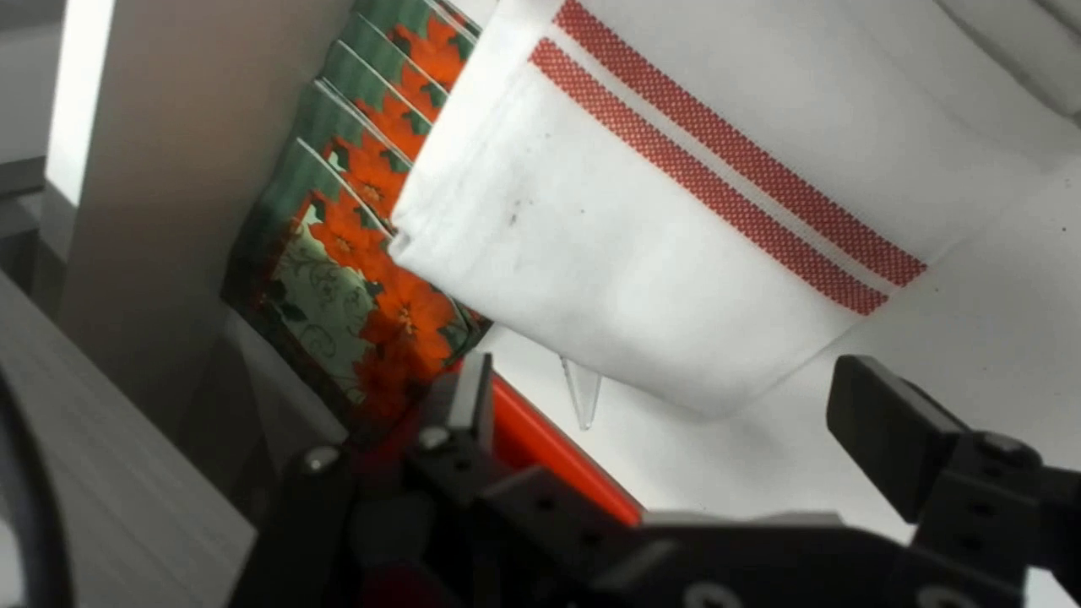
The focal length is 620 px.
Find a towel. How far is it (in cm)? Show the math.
Location: (699, 174)
Endpoints: (480, 39), (922, 271)
Span in the image = √((922 - 480)² + (271 - 39)²) = 499 px
Actual span ≈ 15.6 cm
Depth = focal length × actual span / span in the image = 620 × 15.6 / 499 = 19.4 cm
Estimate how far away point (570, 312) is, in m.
0.209
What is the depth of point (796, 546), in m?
0.092
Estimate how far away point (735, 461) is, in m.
0.257
